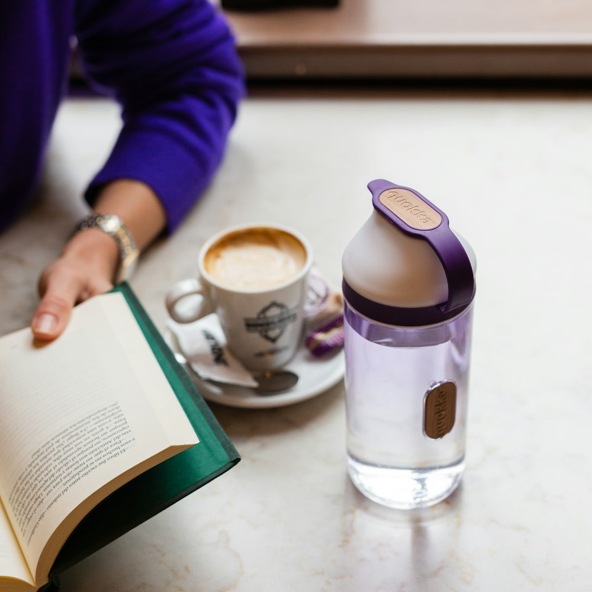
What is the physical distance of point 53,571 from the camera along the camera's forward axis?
0.48m

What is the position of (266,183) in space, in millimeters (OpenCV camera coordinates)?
(-46, -173, 1026)

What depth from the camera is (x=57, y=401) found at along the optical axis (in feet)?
1.82

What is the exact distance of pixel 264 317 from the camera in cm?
65

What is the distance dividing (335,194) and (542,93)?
480 millimetres

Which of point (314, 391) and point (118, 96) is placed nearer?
point (314, 391)

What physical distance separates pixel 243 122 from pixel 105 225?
0.43 meters

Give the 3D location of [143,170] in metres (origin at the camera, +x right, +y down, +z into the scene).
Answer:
(-0.21, -0.17, 0.92)

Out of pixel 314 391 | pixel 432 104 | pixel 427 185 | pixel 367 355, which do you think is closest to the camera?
pixel 367 355

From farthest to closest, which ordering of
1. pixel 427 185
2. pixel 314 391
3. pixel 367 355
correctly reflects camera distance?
1. pixel 427 185
2. pixel 314 391
3. pixel 367 355

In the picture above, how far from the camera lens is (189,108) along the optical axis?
1023 mm

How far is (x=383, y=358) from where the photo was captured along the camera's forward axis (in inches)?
19.8

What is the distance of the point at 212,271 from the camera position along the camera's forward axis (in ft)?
2.23

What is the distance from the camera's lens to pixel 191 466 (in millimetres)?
520

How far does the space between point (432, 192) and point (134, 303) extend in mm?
504

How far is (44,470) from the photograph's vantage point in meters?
0.51

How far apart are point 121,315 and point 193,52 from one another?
578 mm

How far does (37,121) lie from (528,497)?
842 mm

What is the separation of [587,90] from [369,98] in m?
0.39

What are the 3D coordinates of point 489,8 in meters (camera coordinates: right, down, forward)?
(0.38, -0.56, 1.30)

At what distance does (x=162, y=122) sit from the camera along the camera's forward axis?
100 cm

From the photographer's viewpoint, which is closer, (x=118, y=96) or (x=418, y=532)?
(x=418, y=532)
